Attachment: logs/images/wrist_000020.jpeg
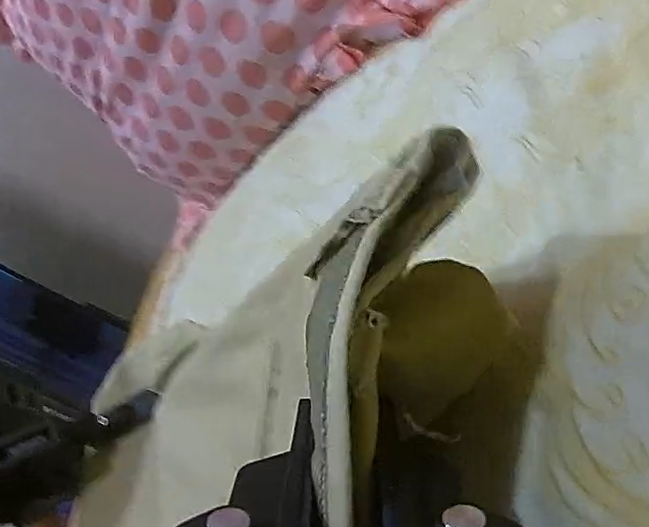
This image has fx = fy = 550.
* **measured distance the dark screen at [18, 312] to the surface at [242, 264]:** 95 cm
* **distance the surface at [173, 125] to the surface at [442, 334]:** 47 cm
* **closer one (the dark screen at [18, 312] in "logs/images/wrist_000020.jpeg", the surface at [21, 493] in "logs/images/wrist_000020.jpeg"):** the surface at [21, 493] in "logs/images/wrist_000020.jpeg"
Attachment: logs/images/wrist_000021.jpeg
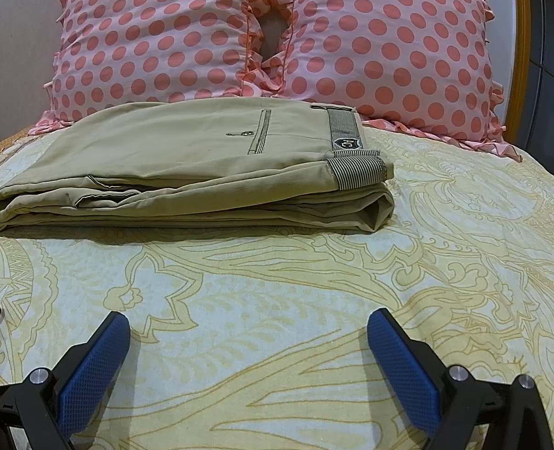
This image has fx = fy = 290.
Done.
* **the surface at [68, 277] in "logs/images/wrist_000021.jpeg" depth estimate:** 13 cm
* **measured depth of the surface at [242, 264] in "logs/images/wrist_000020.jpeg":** 40 cm
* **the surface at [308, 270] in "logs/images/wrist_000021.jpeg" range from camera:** 15 cm
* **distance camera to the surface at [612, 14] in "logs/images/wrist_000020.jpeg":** 15 cm
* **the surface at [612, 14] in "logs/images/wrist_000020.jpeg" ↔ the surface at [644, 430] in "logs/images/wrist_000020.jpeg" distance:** 13 cm
